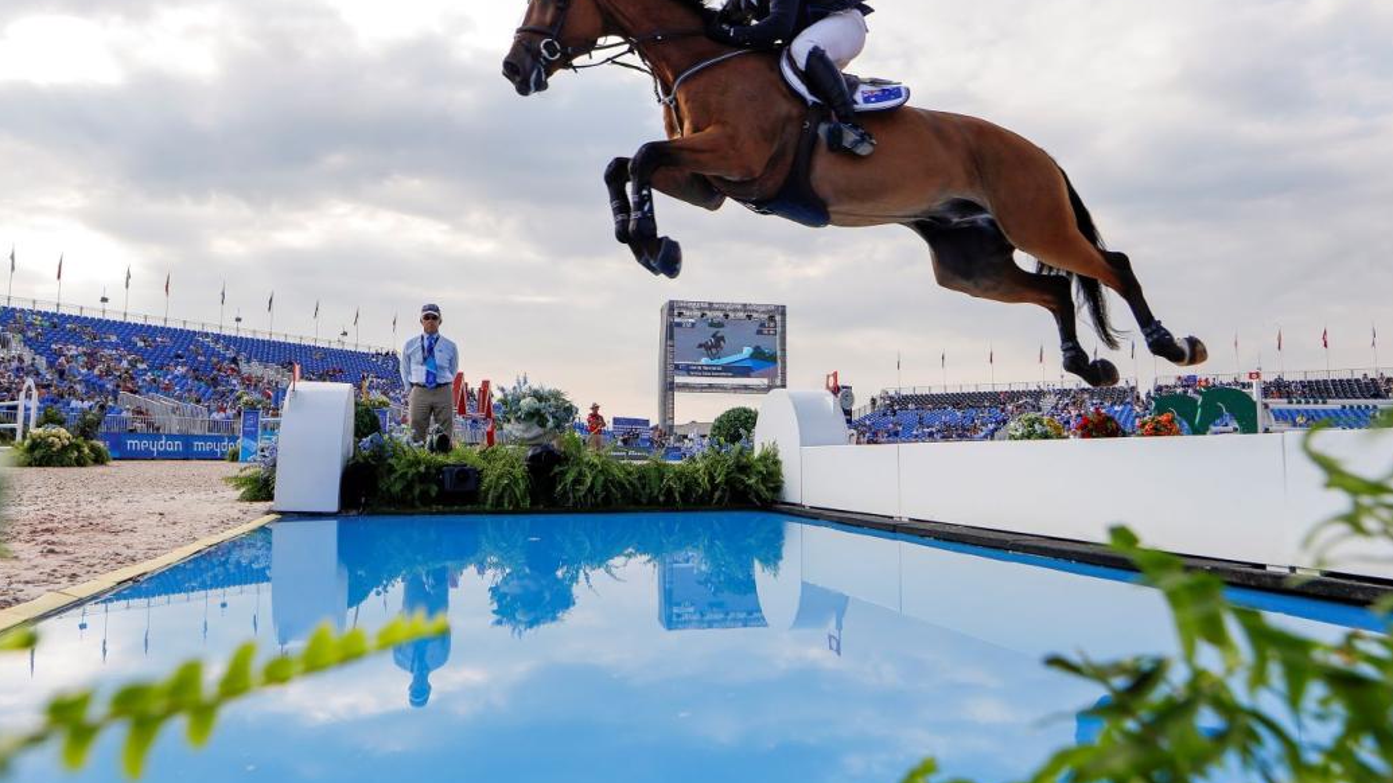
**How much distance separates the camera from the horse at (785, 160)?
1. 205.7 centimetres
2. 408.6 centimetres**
2

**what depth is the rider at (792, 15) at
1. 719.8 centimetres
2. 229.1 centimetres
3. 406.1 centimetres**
3

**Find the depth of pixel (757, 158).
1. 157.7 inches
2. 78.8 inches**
1

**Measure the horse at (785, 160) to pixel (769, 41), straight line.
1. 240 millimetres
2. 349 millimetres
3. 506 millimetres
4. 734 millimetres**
3

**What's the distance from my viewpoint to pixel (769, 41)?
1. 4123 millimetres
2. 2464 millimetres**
1

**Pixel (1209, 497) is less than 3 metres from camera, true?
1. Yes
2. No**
2

